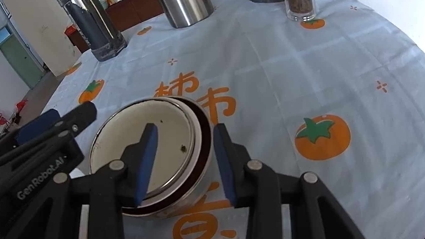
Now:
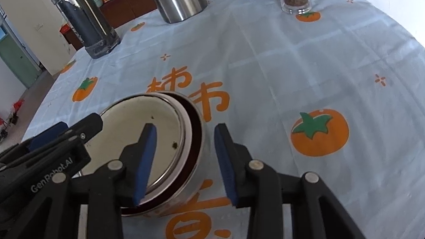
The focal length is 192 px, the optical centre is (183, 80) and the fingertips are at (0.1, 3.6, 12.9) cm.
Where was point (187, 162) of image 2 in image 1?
[196, 165]
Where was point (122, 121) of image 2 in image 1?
[131, 125]
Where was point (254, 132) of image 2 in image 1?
[259, 136]
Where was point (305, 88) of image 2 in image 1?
[309, 94]
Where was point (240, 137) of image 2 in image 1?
[245, 140]
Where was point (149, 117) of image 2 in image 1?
[158, 121]
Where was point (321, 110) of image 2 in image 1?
[324, 116]
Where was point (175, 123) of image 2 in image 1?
[185, 127]
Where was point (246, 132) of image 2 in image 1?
[251, 136]
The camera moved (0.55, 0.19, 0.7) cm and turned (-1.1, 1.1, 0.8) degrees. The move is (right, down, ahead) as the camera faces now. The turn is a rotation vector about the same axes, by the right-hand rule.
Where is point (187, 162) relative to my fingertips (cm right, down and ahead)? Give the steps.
Same point in image 1: (196, 165)
Lens distortion: small
Without the rotation = (196, 165) rotated by (1.1, -1.1, -0.8) degrees = (193, 160)
Parallax in x = 193 - 187 = 6 px, too small to triangulate
Depth ≈ 12.1 cm
Right of the camera ≈ 0.3 cm
Down from the camera ≈ 5.5 cm
From the fingertips = (right, down, depth) - fingertips = (0.3, 5.5, 12.1) - (0.1, 3.6, 12.9) = (0.2, 1.9, -0.8) cm
If I closed now, would that point be between the fingertips? maybe
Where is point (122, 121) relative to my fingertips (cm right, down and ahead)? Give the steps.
Same point in image 1: (131, 125)
Lens distortion: small
Without the rotation = (131, 125) rotated by (1.1, -1.1, -0.8) degrees = (128, 122)
Parallax in x = 128 - 122 = 6 px, too small to triangulate
Depth ≈ 18.8 cm
Right of the camera ≈ -6.3 cm
Down from the camera ≈ 4.2 cm
From the fingertips = (right, down, depth) - fingertips = (-6.3, 4.2, 18.8) - (0.1, 3.6, 12.9) = (-6.4, 0.6, 5.9) cm
If I closed now, would that point be between the fingertips? no
